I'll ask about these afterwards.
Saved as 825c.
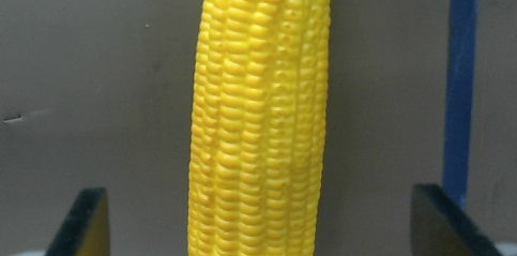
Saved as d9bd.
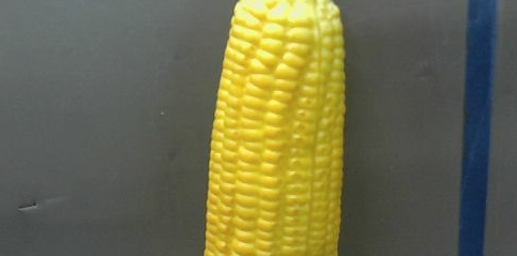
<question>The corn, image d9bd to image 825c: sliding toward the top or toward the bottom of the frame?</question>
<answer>Toward the top</answer>
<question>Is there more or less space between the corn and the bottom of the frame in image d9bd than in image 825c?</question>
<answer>Less</answer>
